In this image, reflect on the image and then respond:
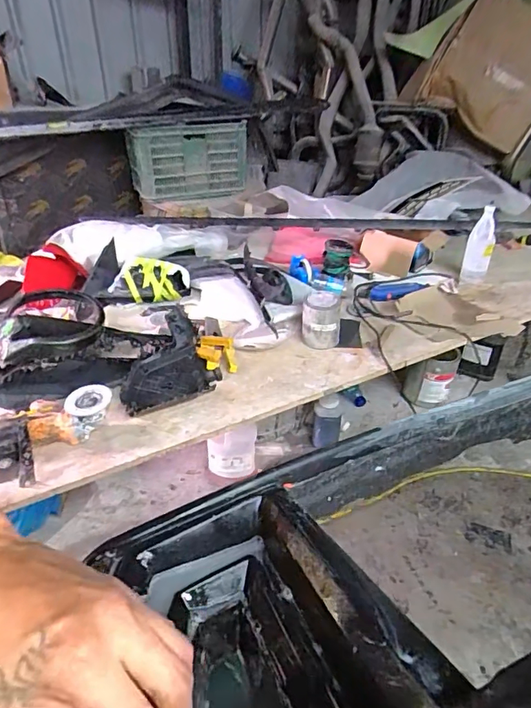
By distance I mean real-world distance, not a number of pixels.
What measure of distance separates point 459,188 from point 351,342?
1232mm

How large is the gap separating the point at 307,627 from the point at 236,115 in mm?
2230

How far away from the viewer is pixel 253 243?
2055 millimetres

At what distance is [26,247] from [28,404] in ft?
5.480

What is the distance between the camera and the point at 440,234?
1.764 metres

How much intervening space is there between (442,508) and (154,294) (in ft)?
3.613

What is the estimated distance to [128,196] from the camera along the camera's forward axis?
2597 millimetres

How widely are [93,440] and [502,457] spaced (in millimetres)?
1384

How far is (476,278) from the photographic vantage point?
1655 millimetres

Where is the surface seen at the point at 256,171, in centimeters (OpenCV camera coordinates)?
(-5.0, -104.5, 273.6)

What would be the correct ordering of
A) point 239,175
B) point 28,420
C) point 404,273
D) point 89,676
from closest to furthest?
1. point 89,676
2. point 28,420
3. point 404,273
4. point 239,175

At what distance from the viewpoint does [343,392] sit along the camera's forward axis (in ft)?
4.109

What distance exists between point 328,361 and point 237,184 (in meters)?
1.308

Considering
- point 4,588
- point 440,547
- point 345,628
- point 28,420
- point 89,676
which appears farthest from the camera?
point 440,547

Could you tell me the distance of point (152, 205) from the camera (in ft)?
7.381

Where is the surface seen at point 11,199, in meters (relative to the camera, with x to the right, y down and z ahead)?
(-1.235, -0.748, 2.321)

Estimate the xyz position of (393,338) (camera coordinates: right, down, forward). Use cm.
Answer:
(37.2, -4.4, 138.8)

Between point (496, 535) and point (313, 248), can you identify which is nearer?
point (496, 535)

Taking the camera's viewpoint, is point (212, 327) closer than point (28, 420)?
No

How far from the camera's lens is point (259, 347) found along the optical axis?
4.393ft

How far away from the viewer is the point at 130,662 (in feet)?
0.757

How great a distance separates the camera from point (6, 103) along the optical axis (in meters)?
2.124
